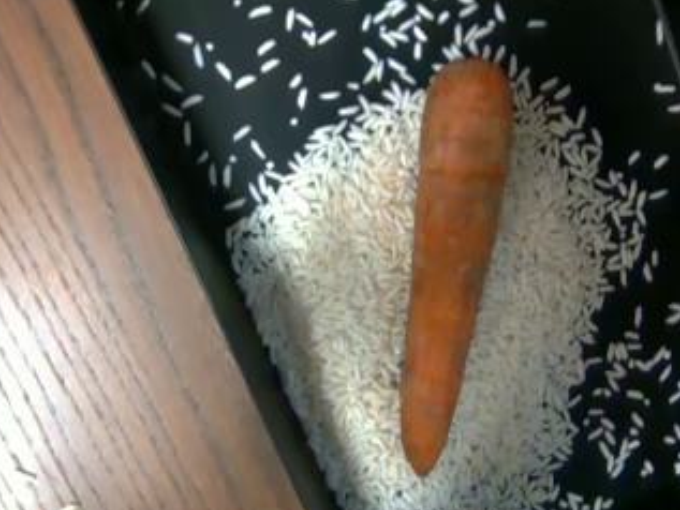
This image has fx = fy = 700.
How wide must the gripper open to fit around the carrot? Round it. About 0.02 meters
Quick question, how long is the carrot? Round it. About 0.12 meters
